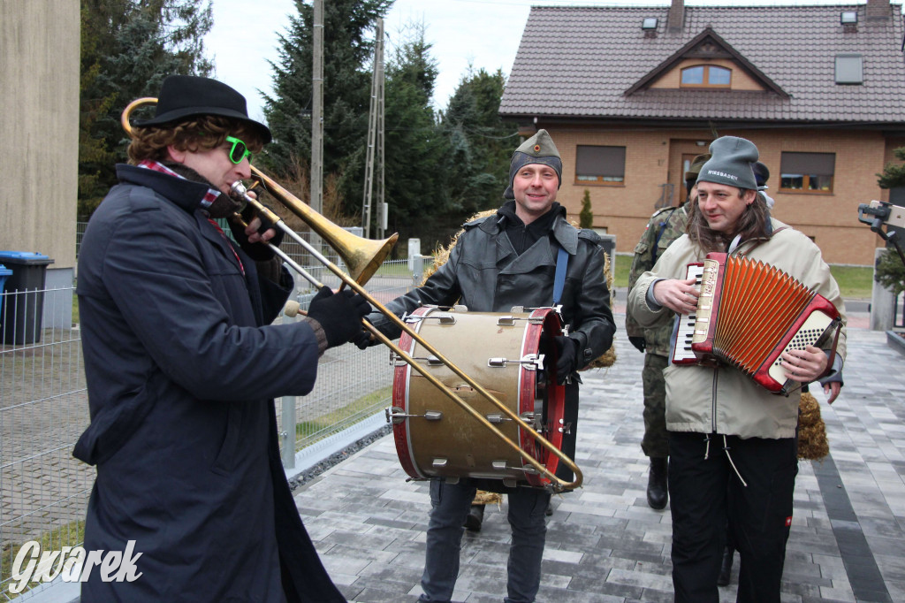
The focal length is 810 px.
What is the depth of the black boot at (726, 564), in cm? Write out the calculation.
Opposite edges: (729, 547), (722, 587)
Physical size ≈ 20.5 cm
Size in pixels = √((729 - 722)² + (587 - 547)²) = 41 px
Depth = focal length × physical size / size in pixels = 810 × 20.5 / 41 = 405.0 cm
